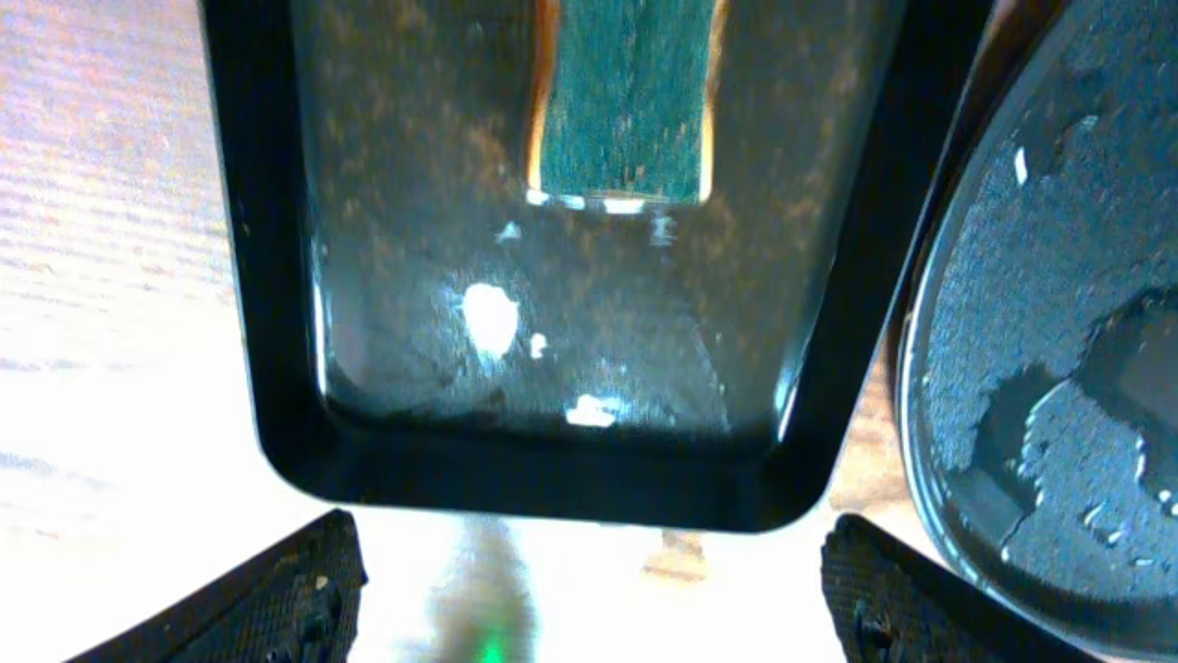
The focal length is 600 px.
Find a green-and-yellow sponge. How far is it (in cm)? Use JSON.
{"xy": [623, 102], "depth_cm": 15.9}
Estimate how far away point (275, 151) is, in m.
0.175
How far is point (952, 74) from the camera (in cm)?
15.6
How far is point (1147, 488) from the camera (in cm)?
25.3
